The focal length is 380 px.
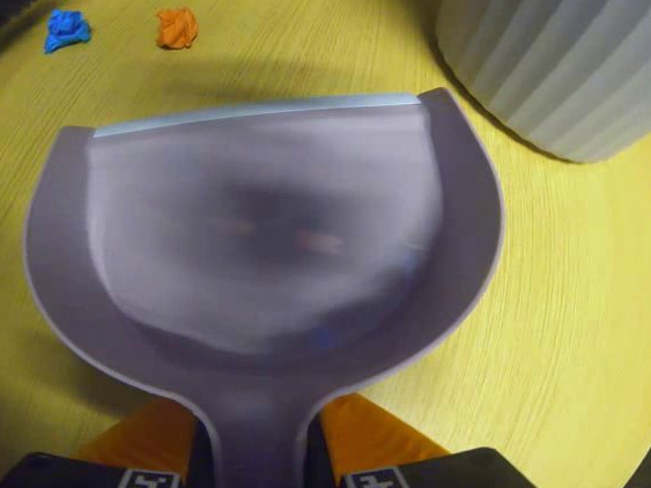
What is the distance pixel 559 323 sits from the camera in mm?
188

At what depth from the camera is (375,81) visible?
221 millimetres

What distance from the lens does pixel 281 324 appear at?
0.153m

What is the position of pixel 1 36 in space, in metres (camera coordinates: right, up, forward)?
(-0.307, 0.232, 0.199)

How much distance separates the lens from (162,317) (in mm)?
147

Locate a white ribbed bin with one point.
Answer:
(583, 42)

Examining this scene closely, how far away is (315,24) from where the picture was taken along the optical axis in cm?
23.3

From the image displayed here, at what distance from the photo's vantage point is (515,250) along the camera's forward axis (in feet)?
0.644

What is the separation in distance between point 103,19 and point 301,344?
32.2cm

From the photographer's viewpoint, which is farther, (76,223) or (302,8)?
(302,8)

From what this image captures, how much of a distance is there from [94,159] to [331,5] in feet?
0.754

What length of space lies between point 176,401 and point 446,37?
0.277m

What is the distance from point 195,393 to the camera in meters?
0.114

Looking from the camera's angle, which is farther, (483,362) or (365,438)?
(483,362)

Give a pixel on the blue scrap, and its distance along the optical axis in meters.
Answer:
(65, 30), 0.191 meters

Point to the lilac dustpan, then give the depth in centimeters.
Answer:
[264,221], 16.3 centimeters

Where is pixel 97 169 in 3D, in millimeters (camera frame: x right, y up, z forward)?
(-115, 42, 159)

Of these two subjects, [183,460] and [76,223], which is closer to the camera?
[183,460]

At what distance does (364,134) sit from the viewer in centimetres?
17.2

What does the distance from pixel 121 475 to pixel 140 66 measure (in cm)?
26.3
